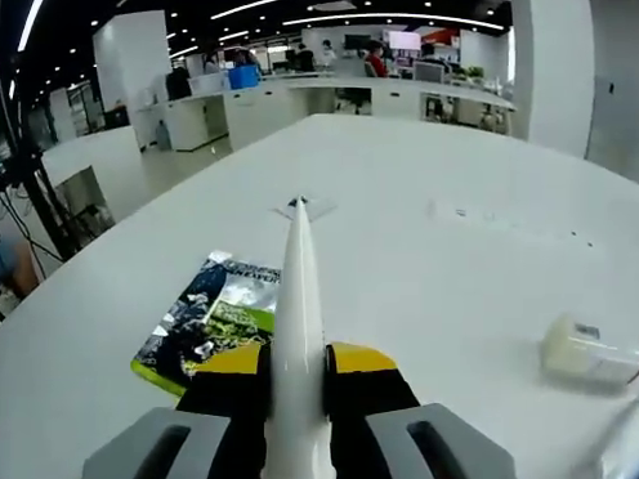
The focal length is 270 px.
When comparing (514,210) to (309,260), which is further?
(514,210)

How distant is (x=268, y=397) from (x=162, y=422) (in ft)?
0.153

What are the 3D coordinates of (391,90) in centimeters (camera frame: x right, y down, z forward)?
(57.8, -114.3, 184.1)

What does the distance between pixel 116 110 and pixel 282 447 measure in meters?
4.882

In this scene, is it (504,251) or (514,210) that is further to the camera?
(514,210)

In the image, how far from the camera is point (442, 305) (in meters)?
0.216

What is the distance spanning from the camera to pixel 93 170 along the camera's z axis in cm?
125.4

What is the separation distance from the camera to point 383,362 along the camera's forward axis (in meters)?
0.091

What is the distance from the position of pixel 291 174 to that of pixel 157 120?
13.340 feet

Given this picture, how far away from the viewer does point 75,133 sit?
319.0 cm

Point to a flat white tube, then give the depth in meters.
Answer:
(296, 348), 0.099 meters

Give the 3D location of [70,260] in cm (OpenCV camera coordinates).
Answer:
(-37.5, 3.9, 28.3)

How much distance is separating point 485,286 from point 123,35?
16.499ft

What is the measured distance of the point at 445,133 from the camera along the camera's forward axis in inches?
25.90

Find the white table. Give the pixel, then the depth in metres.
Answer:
[437,271], 0.251 metres

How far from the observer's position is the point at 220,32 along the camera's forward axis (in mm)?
4441

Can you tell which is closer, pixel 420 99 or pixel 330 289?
pixel 330 289

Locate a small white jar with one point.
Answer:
(594, 353)

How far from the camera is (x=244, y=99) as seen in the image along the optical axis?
2.422m

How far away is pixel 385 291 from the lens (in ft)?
0.774
